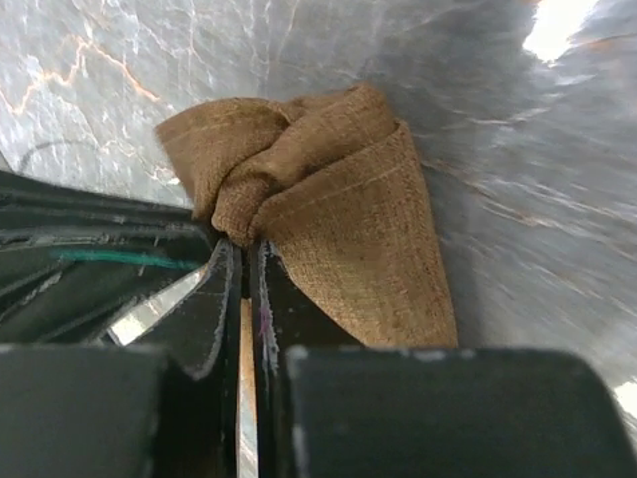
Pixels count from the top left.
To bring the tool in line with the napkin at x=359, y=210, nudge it right.
